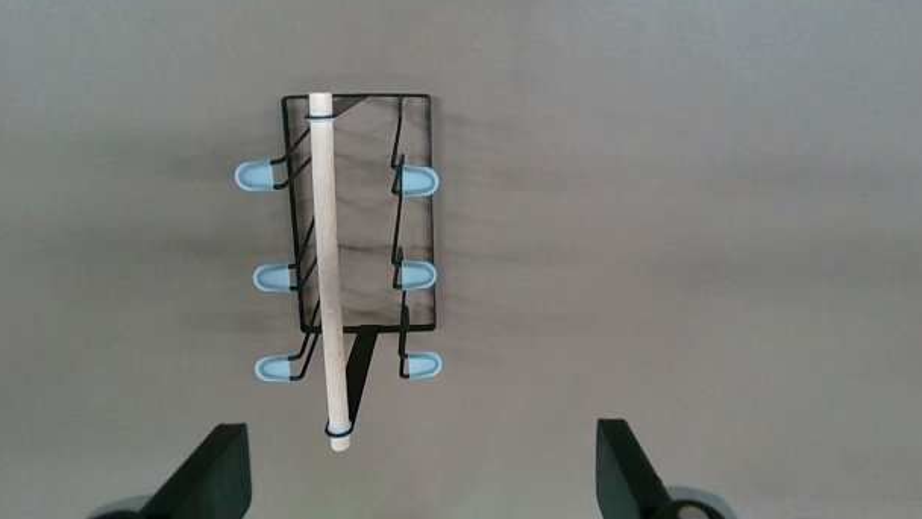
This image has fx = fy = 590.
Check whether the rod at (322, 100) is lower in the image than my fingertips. no
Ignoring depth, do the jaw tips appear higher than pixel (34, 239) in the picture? no
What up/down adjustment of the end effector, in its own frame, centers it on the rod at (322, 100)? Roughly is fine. 111 millimeters up
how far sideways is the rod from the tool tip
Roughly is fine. 75 millimeters to the left
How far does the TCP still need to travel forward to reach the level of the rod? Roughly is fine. 200 millimeters
